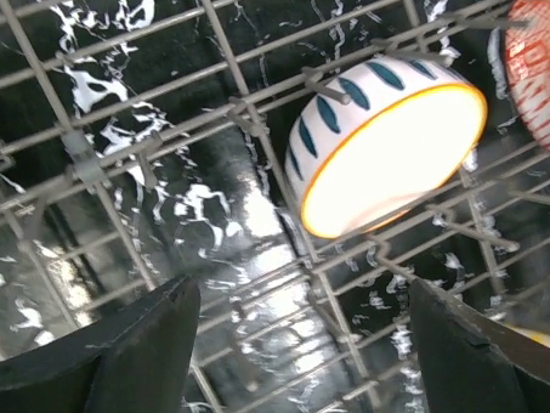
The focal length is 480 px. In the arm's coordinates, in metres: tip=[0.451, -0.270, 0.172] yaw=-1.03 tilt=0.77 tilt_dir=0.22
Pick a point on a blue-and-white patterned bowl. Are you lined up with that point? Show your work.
Blue-and-white patterned bowl: at (366, 156)
Going straight down, the gripper lands at: (234, 219)
Error right in the image: about 0.051 m
Error up in the image: about 0.040 m
Image right, in the arm's axes = (cos(yaw), sin(yaw)) = (cos(-1.03), sin(-1.03)) = (0.515, -0.857)
Image up, in the arm's axes = (-sin(yaw), cos(yaw)) = (0.857, 0.515)
Move = error right * image right + error up * image up = 0.051 * (0.515, -0.857) + 0.040 * (0.857, 0.515) = (0.061, -0.023) m
New position = tip + move = (0.451, -0.270) + (0.061, -0.023) = (0.512, -0.293) m
Length of the move = sqrt(0.061^2 + (-0.023)^2) = 0.065 m
Lined up (within 0.02 m)? 0.065 >= 0.02, so no
